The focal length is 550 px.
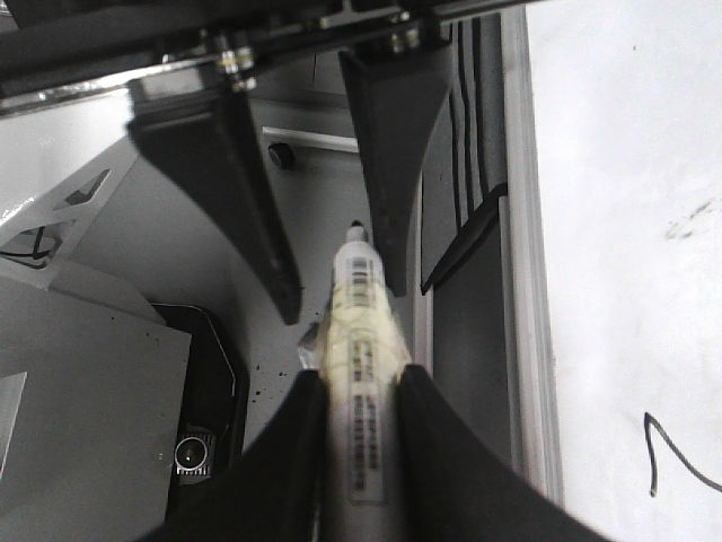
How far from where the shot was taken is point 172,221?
1207 mm

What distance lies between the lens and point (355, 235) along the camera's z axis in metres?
0.161

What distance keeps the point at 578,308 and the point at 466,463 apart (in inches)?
9.44

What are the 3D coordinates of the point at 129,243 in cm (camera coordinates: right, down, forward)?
(-50.2, -3.4, 118.0)

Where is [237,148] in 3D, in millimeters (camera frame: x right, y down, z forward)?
(-29, -25, 125)

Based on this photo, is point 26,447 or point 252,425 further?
point 252,425

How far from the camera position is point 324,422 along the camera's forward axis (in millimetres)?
98

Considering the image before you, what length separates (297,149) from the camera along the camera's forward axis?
4.272 feet

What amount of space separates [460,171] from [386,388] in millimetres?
500

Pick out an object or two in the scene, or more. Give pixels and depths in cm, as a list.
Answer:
- white taped marker (359, 340): 11.7 cm

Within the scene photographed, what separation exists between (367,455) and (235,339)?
1075 mm

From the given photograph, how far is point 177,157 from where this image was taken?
0.402 feet

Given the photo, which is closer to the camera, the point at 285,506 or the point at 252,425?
the point at 285,506

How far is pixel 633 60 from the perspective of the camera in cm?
31.5

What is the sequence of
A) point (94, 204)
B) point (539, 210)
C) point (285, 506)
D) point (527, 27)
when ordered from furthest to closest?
point (94, 204) > point (527, 27) > point (539, 210) > point (285, 506)

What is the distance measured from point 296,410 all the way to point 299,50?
0.082m

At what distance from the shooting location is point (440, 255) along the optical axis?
638mm

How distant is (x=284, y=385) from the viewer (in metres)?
1.101
